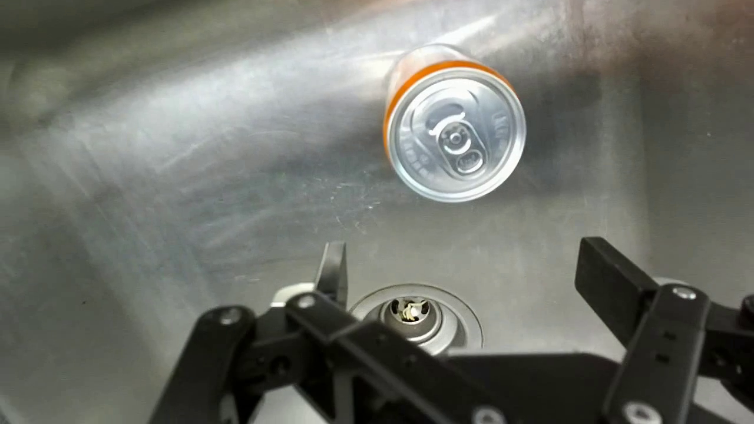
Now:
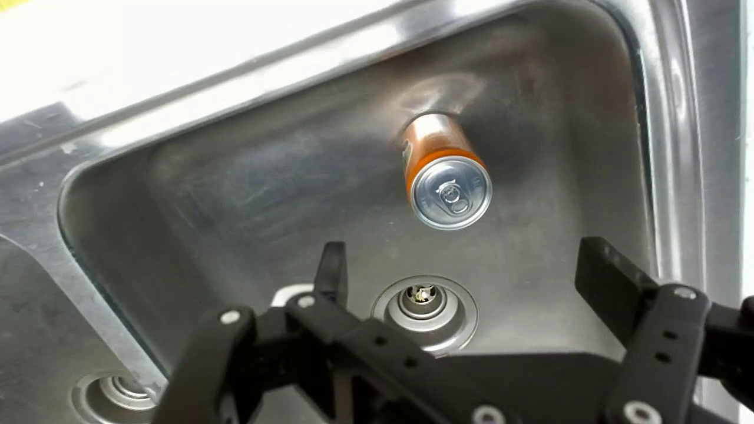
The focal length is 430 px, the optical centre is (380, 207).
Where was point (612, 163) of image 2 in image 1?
[724, 106]
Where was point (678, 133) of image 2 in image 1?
out of view
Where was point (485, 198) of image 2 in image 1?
[513, 149]
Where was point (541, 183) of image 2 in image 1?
[583, 160]
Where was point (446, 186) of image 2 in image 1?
[449, 124]
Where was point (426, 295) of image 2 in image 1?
[416, 313]
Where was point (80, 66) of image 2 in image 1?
out of view
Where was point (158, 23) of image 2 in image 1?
out of view
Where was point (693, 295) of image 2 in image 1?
on the gripper
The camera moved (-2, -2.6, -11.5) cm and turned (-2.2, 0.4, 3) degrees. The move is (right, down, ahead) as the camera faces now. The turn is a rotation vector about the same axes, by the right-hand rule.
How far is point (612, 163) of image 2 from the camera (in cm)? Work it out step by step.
In image 1: (724, 106)
Lens distortion: small
Without the rotation = (724, 106) rotated by (2.2, -0.4, -3) degrees = (717, 71)
Parallax in x = 717 - 612 = 105 px
Pixels from centre = 717 - 380 = 337 px
Depth = (focal length * move right - pixels from centre * move ahead) / parallax = (430 * (-2) - 337 * (-11.5)) / 105 = (-860 - (-3875.5)) / 105 = 3015.5 / 105 = 28.7 cm
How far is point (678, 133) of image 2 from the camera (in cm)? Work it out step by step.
In image 1: out of view, so can't triangulate
Depth: about 24.3 cm
